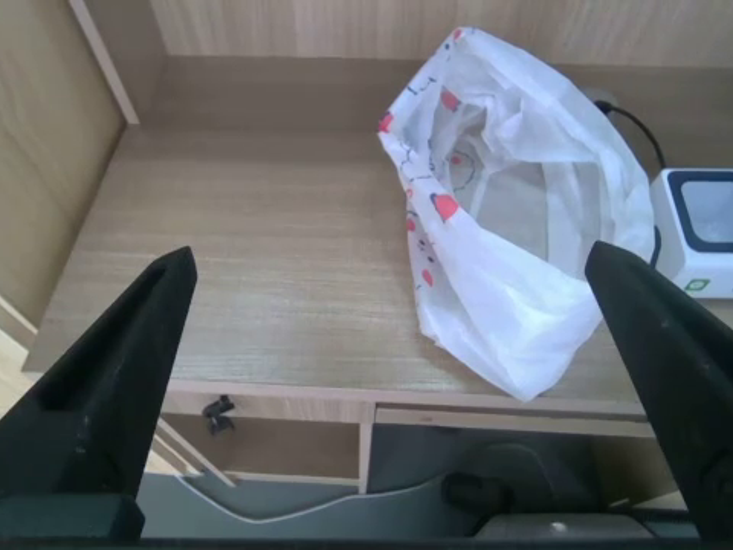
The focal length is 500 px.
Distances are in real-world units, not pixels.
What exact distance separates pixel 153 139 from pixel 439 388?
1.398ft

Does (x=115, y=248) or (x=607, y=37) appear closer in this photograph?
(x=115, y=248)

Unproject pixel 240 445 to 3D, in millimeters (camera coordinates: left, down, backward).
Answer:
(242, 323, -949)

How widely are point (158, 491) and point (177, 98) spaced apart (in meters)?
0.791

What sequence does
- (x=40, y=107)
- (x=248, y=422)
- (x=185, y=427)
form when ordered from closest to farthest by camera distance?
(x=40, y=107), (x=185, y=427), (x=248, y=422)

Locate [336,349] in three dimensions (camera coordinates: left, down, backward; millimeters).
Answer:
(28, 65, -441)

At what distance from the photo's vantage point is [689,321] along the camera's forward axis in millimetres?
100

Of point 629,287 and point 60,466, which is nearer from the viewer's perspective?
point 60,466

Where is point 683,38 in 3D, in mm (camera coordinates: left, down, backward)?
(-386, -289, -651)

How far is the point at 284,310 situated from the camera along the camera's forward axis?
0.461 meters

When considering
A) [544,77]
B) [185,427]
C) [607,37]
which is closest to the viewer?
[544,77]

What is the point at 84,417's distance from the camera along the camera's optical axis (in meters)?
0.075

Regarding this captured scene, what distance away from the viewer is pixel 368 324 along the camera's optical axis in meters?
0.457

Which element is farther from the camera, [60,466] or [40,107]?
[40,107]

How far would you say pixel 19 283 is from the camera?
1.474 feet

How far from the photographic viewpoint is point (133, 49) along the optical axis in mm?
574

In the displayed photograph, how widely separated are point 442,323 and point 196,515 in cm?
82.3

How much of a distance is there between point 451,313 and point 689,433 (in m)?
0.324

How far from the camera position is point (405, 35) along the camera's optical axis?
647 millimetres

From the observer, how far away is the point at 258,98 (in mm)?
627

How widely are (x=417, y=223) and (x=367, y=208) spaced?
0.227 feet

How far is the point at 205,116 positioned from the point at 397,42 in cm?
26.0

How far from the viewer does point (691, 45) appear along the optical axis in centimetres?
65.7
